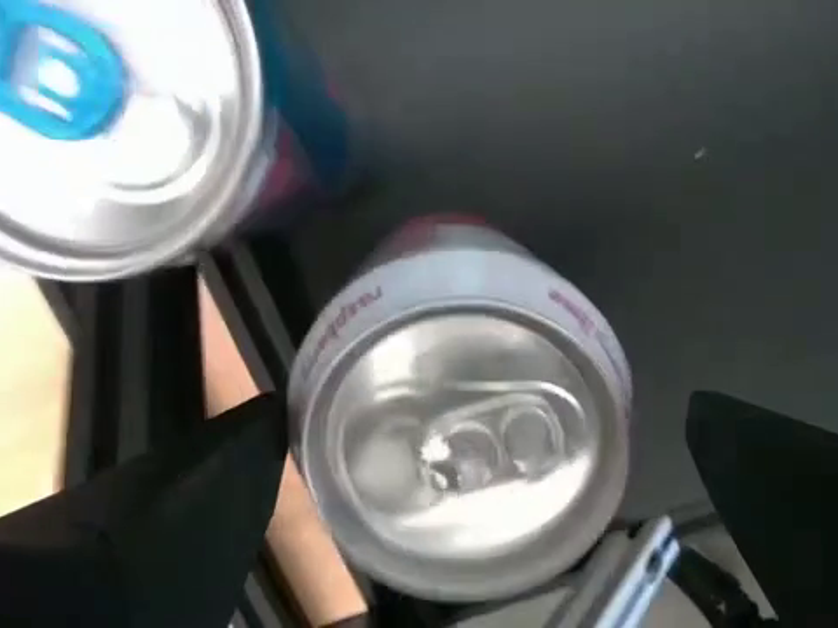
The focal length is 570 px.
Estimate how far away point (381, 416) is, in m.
0.09
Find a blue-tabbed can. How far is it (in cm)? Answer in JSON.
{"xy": [63, 121], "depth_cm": 7.1}
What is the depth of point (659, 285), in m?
0.21
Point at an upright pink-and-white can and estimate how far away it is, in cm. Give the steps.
Pixel: (456, 443)
Opposite edges: (342, 550), (581, 295)
Size in pixels = √((581 − 342)² + (550 − 295)²) = 349 px
True size ≈ 5.9 cm
Distance = focal length × true size / size in pixels = 570 × 5.9 / 349 = 9.6 cm
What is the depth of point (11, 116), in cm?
7.1
